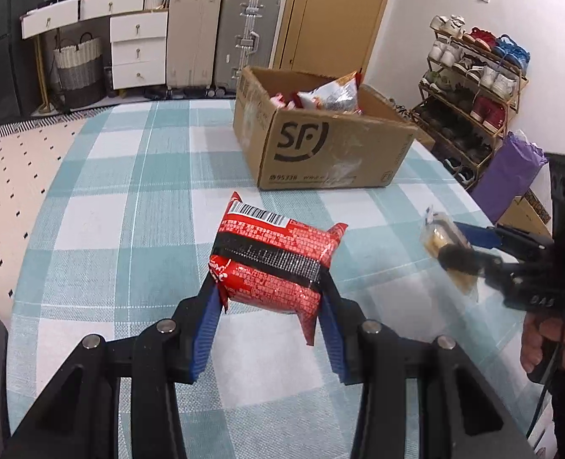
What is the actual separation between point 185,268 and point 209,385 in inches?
4.61

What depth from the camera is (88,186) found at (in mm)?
277

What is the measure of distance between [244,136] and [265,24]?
1830mm

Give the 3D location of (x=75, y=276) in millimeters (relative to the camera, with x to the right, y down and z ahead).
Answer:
(-210, 52, 199)

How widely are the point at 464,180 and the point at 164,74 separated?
8.260 feet

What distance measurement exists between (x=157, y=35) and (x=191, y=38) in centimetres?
26.6

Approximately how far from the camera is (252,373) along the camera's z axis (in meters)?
0.192

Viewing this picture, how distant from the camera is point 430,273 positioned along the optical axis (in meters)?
0.313

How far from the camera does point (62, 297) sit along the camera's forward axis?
0.180 m

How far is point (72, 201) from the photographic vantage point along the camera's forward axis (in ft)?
0.837

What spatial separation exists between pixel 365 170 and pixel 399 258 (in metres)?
0.143

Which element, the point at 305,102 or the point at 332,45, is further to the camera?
the point at 332,45

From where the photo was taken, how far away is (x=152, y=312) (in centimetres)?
20.5

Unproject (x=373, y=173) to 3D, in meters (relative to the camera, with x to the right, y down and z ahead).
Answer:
(0.146, -0.087, 0.388)

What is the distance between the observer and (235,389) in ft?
0.588

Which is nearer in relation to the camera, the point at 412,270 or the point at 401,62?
the point at 412,270

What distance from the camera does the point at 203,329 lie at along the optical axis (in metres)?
0.082

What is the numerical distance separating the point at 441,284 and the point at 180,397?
13.17 inches

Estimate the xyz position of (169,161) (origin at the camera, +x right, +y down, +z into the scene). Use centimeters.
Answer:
(-16.5, -9.8, 34.5)

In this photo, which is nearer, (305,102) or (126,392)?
(126,392)

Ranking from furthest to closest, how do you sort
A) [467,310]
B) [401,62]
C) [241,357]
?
[401,62] > [467,310] > [241,357]

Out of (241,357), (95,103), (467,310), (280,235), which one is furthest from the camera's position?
(95,103)

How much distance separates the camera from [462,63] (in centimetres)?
136.3
